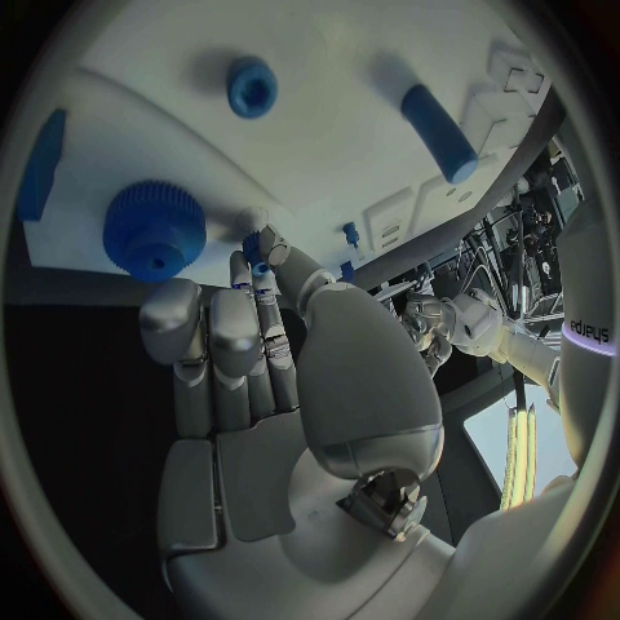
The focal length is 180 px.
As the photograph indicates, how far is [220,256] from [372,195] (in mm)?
137

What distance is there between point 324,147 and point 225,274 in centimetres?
13.2

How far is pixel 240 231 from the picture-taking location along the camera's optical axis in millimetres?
119

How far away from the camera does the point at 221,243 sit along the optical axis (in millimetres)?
121

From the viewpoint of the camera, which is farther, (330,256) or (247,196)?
(330,256)

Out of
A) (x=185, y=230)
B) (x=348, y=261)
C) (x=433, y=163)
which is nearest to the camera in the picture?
(x=185, y=230)

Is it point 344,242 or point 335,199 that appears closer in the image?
point 335,199

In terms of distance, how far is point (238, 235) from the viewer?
0.121 meters

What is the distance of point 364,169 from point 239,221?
0.290ft

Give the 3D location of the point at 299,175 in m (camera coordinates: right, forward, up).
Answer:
(-0.003, 0.086, 0.060)

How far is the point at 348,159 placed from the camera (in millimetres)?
85

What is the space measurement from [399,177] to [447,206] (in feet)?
0.417

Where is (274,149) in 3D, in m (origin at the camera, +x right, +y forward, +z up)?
(-0.014, 0.067, 0.059)

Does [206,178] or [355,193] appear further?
[355,193]

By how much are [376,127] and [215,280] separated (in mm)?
170

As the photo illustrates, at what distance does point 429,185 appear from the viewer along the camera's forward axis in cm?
13.0

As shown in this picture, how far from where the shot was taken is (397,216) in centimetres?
16.2

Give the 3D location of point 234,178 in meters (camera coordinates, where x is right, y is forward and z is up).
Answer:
(-0.037, 0.079, 0.056)

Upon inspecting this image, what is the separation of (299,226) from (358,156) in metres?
0.069

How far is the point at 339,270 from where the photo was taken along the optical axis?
0.952 ft

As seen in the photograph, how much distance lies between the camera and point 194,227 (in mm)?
79

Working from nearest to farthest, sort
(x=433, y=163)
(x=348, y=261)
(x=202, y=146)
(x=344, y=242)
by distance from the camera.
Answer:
(x=202, y=146), (x=433, y=163), (x=344, y=242), (x=348, y=261)

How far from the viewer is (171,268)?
85mm
